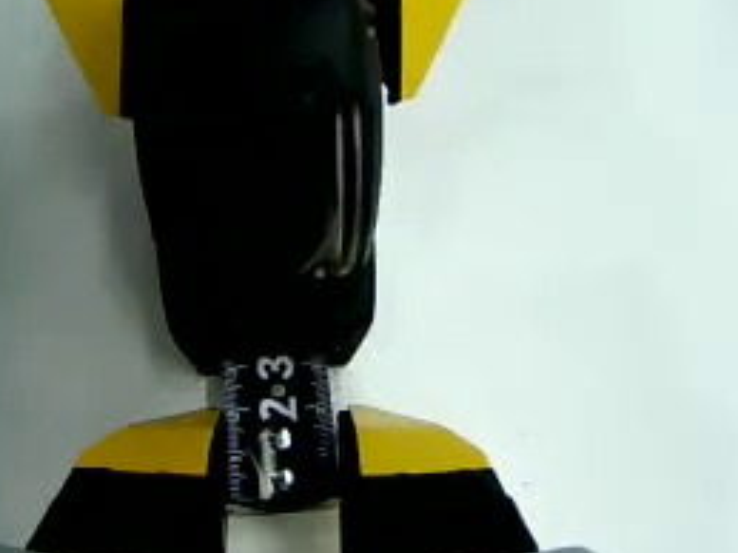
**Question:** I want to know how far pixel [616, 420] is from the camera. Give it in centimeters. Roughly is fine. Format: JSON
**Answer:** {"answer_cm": 15}

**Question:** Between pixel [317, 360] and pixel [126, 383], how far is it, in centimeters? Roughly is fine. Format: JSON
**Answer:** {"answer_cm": 5}

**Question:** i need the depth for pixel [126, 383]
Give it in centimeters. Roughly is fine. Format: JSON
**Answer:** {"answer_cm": 14}

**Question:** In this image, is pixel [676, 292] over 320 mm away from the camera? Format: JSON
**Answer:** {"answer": false}

